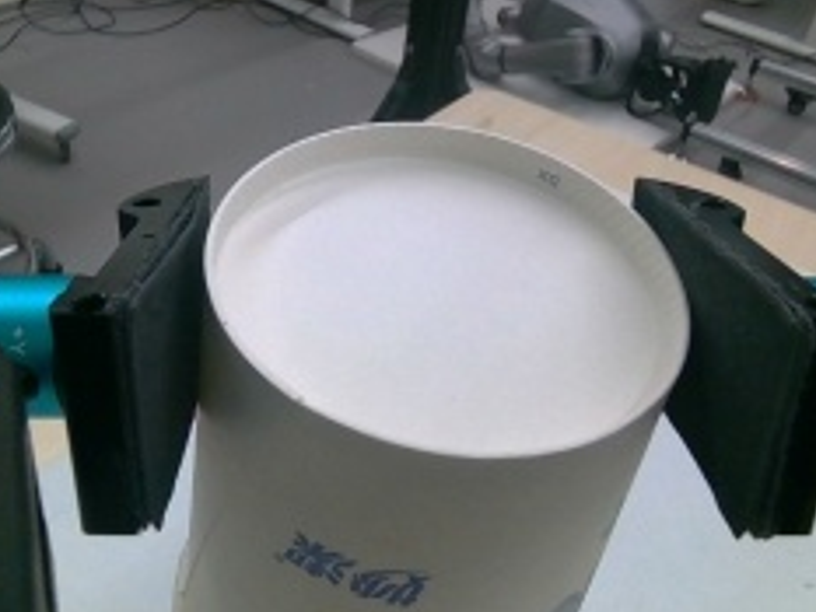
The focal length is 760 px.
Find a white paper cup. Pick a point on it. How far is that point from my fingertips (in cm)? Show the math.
Where the fingertips would meet: pixel (418, 277), depth ≈ 11.4 cm
White paper cup: pixel (450, 337), depth ≈ 8.3 cm
Forward = object depth - fingertip depth = 8.3 - 11.4 = -3.1 cm
Right of the fingertips ≈ 0.1 cm
Down from the fingertips ≈ 0.5 cm
Straight-line distance = √(forward² + right² + down²) = √((-3.1)² + 0.1² + 0.5²) = 3.1 cm
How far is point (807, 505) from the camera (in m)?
0.07
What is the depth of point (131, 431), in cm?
7.4
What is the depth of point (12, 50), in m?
2.06
